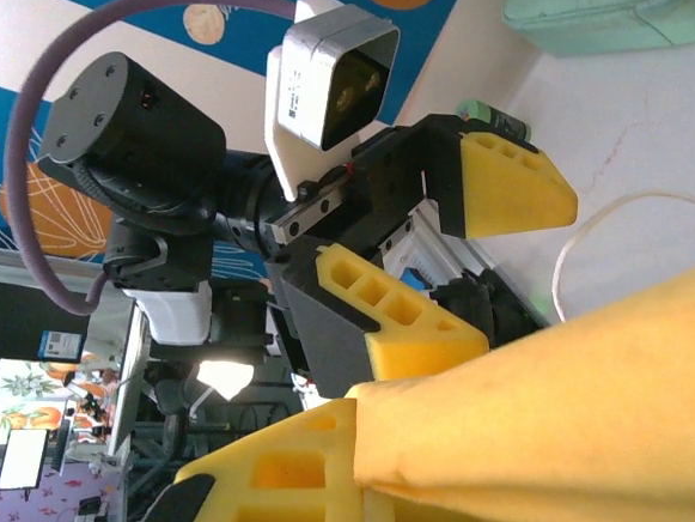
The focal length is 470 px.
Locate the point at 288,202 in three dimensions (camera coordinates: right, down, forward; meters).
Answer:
(-0.027, -0.026, 0.213)

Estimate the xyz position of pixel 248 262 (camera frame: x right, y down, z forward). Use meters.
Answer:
(-0.157, 0.002, 0.748)

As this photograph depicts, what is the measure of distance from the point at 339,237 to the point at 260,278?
58.4 cm

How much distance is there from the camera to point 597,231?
21.51 inches

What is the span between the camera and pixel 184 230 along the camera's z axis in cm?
25.9

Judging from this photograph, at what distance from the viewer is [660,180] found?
493mm

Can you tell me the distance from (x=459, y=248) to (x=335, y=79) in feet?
2.022

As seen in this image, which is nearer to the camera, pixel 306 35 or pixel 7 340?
pixel 306 35

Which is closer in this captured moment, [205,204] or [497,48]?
[205,204]

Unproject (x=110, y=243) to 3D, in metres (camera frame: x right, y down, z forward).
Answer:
(-0.146, -0.011, 0.291)

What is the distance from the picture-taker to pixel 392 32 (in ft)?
0.561

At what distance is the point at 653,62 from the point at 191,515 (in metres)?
0.644

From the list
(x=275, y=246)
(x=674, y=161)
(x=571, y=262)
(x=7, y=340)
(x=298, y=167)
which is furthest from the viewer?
(x=7, y=340)

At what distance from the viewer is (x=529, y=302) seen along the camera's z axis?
2.009 feet

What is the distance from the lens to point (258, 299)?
0.531m

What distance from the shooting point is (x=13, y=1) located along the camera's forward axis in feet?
1.663

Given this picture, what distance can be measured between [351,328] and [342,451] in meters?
0.077

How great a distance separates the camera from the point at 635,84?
21.11 inches

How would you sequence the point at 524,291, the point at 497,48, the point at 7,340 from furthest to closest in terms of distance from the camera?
the point at 7,340, the point at 497,48, the point at 524,291

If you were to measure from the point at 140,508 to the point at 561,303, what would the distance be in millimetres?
3185

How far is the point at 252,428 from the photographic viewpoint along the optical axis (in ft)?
9.868

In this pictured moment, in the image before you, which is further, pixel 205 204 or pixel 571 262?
pixel 571 262

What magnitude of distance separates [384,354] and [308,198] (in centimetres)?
8.7
